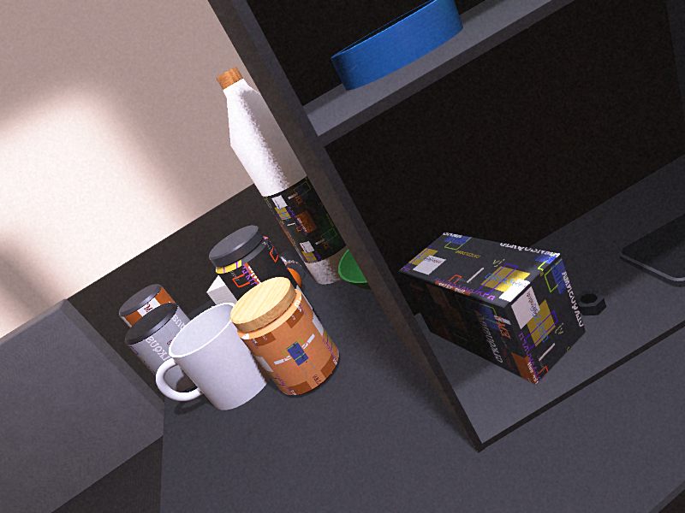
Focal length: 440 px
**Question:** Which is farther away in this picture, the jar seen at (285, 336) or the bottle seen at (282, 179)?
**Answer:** The bottle lies farther out.

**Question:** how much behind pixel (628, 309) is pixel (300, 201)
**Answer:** About 24cm further away.

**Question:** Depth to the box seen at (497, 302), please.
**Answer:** Somewhere near 31cm.

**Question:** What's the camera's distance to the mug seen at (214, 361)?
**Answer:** Depth: 48cm.

